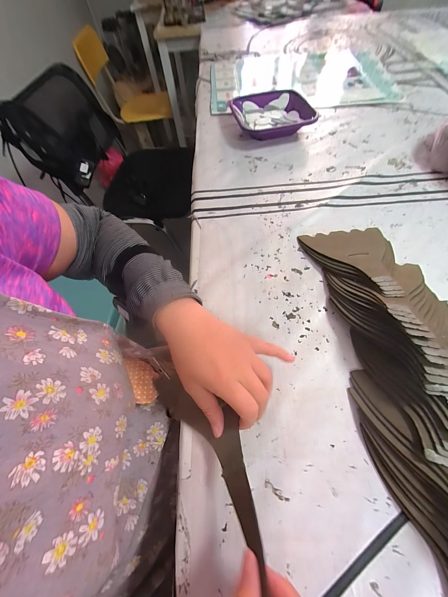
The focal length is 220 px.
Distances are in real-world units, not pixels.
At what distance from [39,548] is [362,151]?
77.1 cm

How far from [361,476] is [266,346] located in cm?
16.1

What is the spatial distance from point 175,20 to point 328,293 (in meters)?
1.656

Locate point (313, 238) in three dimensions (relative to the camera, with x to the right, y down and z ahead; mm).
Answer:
(158, -105, 387)

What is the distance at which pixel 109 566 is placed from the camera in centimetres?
18.8

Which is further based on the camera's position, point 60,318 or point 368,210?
point 368,210

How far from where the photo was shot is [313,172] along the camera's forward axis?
486 mm

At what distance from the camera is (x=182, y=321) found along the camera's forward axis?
0.800 feet

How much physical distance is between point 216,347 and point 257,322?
0.110 meters

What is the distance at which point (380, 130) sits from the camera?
0.556 meters

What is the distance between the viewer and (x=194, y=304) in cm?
26.5

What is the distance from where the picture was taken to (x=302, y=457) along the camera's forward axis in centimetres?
24.0

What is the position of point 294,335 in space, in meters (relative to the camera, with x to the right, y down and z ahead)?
(0.099, 0.052, 0.309)

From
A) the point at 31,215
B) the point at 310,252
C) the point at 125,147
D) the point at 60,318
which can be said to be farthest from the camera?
the point at 125,147

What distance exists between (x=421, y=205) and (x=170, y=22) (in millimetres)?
1550

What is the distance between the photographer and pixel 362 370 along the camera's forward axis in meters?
0.281

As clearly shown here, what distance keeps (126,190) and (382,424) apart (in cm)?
108.4

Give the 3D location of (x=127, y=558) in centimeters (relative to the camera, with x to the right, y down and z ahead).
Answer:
(-11.5, 30.9, 26.3)

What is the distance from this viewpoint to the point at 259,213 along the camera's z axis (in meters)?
0.435

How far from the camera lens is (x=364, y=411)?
253mm

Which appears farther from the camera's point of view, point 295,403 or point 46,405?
point 295,403

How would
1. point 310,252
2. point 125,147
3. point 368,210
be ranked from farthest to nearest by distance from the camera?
point 125,147
point 368,210
point 310,252

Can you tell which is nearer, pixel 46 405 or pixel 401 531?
pixel 46 405
